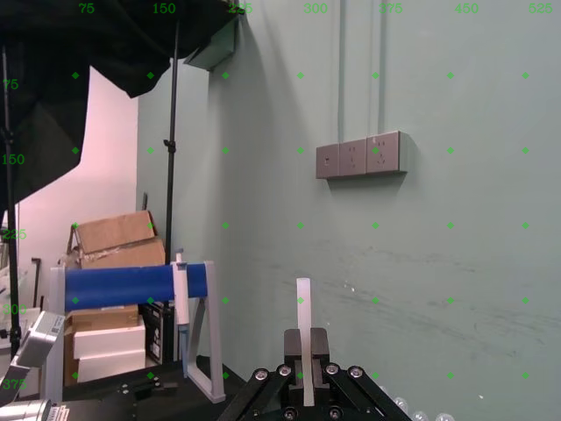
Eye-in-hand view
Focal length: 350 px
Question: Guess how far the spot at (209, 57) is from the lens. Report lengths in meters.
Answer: 1.42

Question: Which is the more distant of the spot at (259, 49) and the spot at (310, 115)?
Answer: spot at (259, 49)

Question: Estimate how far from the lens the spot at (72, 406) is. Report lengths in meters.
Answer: 0.42

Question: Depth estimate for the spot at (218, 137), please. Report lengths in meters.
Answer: 1.48

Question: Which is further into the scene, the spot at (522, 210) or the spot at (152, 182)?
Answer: spot at (152, 182)

